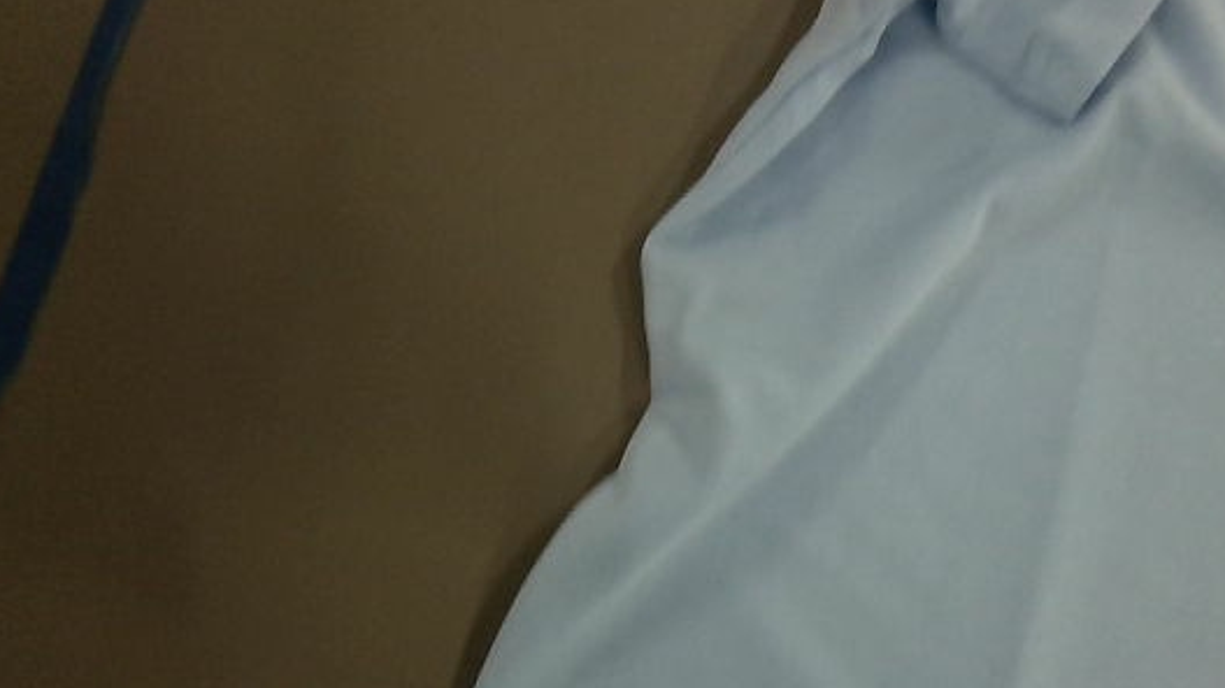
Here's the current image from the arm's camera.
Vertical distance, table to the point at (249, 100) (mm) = 0
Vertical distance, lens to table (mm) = 262
